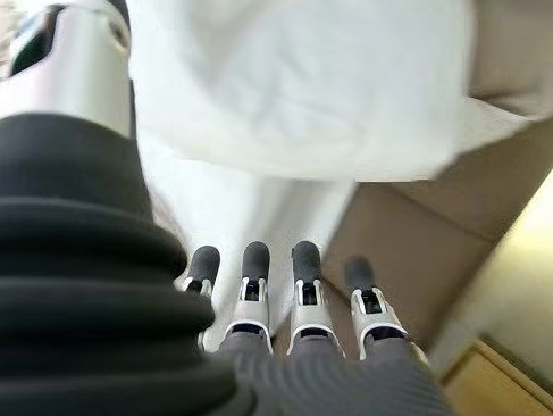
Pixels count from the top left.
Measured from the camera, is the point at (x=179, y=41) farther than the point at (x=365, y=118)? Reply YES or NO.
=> NO
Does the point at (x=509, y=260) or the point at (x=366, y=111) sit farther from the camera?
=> The point at (x=509, y=260)
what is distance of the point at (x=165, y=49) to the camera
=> 8.1 in
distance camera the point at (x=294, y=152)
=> 10.1 in
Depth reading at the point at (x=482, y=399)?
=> 18.5 in
